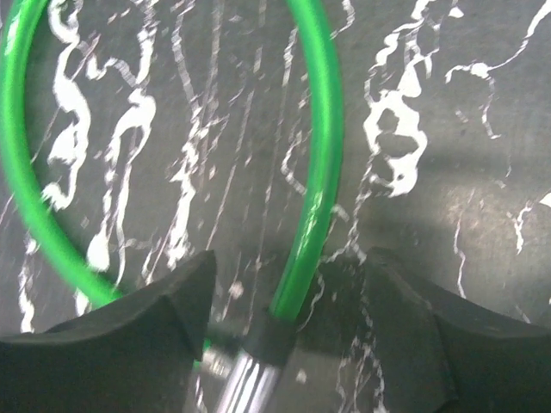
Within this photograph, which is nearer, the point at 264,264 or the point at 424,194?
the point at 424,194

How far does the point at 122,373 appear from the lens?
7.0cm

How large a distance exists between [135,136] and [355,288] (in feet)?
0.433

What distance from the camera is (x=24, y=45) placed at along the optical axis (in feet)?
0.692

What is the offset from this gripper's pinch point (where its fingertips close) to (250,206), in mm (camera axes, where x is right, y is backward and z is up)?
(-18, -25, 21)

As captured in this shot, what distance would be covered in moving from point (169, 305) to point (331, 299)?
8.6cm

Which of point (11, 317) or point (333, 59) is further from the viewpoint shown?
point (11, 317)

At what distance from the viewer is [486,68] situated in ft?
0.471

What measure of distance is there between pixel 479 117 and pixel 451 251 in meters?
0.055

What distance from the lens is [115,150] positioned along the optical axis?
197mm

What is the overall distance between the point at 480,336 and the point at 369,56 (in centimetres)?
13.1

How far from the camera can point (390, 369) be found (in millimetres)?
112

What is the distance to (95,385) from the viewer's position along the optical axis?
0.201 ft

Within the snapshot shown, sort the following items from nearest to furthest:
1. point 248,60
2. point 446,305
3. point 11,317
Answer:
point 446,305 → point 248,60 → point 11,317

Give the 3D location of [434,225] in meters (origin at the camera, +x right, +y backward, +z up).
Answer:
(0.065, -0.149, -0.008)

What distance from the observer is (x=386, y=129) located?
0.155m

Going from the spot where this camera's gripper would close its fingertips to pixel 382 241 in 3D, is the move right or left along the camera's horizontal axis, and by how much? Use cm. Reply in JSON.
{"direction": "right", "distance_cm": 3.9}

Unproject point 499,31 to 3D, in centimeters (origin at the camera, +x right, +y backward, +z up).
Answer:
(8.9, -14.2, 6.9)

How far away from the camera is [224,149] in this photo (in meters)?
0.178

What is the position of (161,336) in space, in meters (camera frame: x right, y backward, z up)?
(-0.027, -0.090, -0.031)

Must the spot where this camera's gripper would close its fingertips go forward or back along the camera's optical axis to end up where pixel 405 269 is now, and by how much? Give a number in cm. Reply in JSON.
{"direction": "back", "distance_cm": 3.4}

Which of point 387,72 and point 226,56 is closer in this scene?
point 387,72

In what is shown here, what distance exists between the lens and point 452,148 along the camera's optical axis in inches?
5.80

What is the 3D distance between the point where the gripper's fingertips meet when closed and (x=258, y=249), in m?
0.028

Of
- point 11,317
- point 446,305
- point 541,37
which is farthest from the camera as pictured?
point 11,317

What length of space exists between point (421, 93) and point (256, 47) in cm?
7.7

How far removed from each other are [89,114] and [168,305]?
0.149 m
